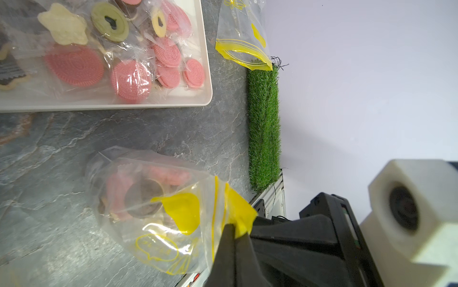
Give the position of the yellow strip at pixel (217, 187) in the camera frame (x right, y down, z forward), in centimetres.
[-0.8, 2.7, 9.9]
